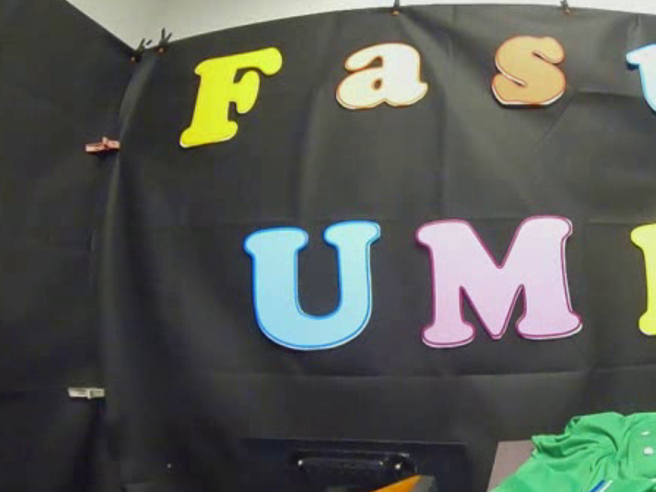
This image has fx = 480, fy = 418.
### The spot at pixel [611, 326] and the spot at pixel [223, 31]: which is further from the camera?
spot at pixel [223, 31]

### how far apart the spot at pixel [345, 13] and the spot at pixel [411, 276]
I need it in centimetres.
92.9

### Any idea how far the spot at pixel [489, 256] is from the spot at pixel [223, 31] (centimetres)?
117.2

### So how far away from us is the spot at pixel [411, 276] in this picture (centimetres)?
103.8

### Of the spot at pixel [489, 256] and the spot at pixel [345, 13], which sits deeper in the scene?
spot at pixel [345, 13]

